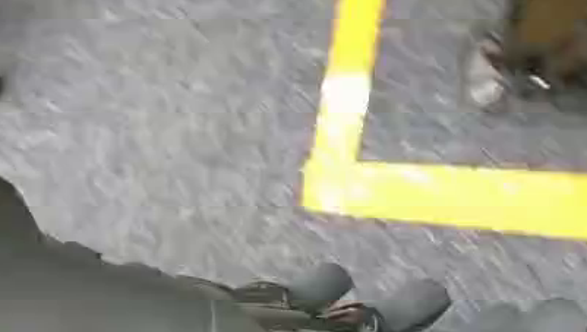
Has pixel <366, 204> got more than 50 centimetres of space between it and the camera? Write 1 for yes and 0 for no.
1
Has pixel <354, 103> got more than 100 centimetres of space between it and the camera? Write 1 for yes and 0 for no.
0
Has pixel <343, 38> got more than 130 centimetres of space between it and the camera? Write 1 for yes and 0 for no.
0
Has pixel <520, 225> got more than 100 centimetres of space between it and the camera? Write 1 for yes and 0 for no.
0
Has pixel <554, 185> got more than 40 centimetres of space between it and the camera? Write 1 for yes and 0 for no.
1
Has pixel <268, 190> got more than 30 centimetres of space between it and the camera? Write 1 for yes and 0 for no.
1
